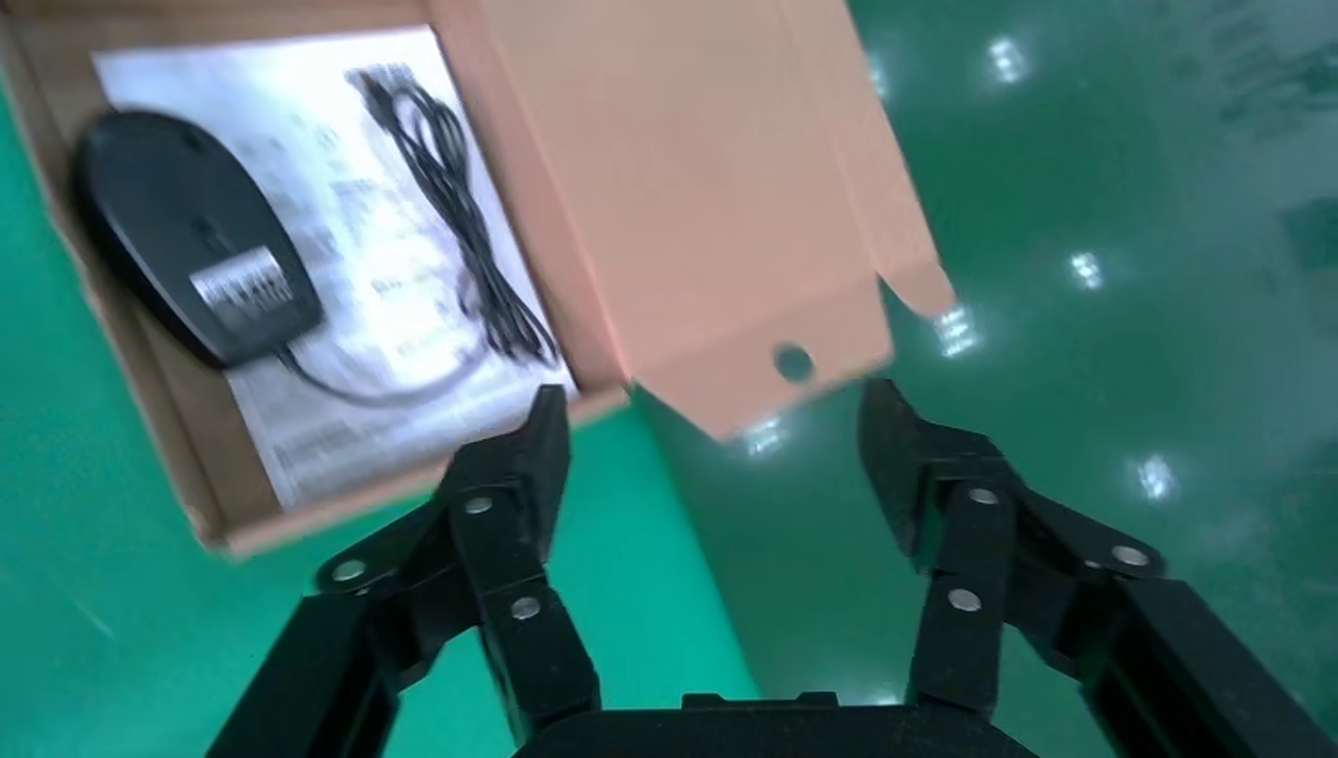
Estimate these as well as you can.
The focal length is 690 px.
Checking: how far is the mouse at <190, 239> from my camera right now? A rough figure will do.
About 26 centimetres.
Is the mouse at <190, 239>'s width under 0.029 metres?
No.
